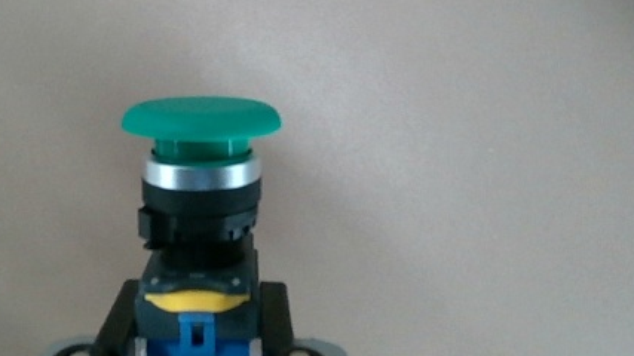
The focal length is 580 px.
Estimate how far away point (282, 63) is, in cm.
34.6
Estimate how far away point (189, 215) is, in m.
0.13
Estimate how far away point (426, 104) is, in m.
0.35
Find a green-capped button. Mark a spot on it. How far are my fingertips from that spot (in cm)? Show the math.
Where the fingertips would meet: at (208, 318), depth: about 16.4 cm
Green-capped button: at (198, 129), depth: about 13.3 cm
Ahead = object depth - fingertip depth = 13.3 - 16.4 = -3.1 cm
Right of the fingertips: about 0.0 cm
Down from the fingertips: about -5.5 cm
Distance = sqrt(ahead^2 + right^2 + down^2) = sqrt((-3.1)^2 + 0.0^2 + (-5.5)^2) = 6.3 cm
